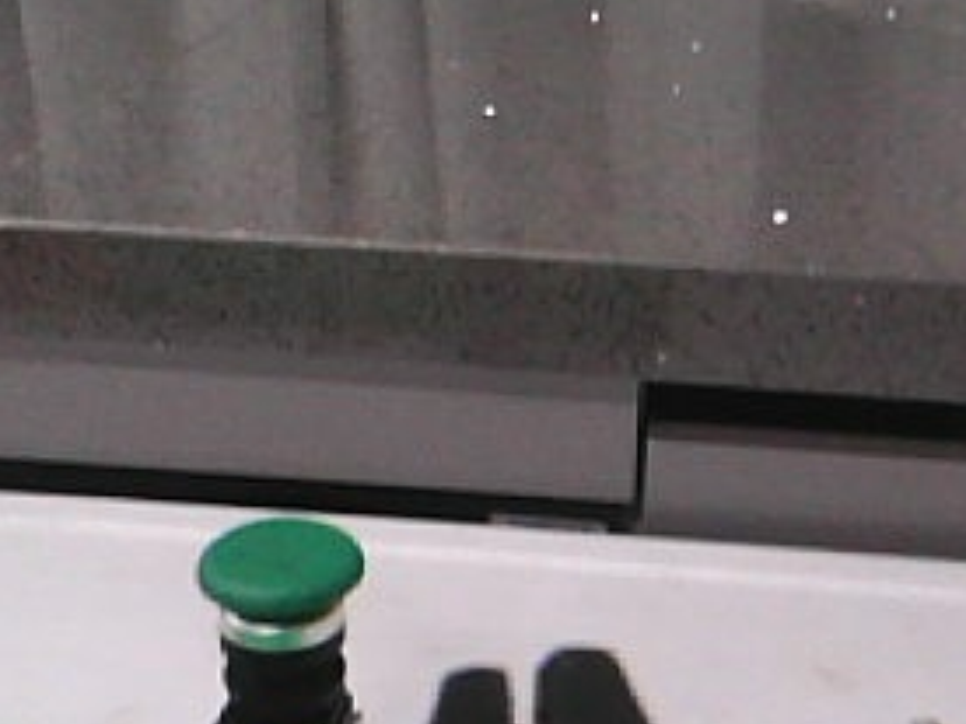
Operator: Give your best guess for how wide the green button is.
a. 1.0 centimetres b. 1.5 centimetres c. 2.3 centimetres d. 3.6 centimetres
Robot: d
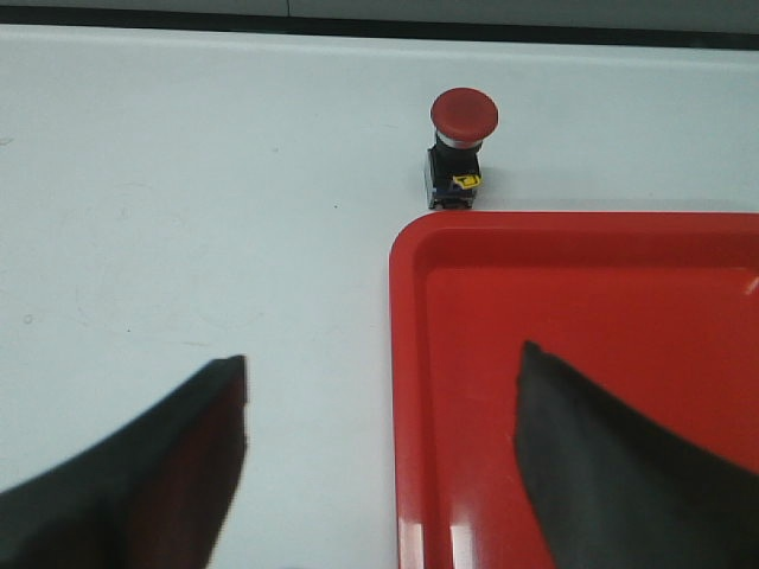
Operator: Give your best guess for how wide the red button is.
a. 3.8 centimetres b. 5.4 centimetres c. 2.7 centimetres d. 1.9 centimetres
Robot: a
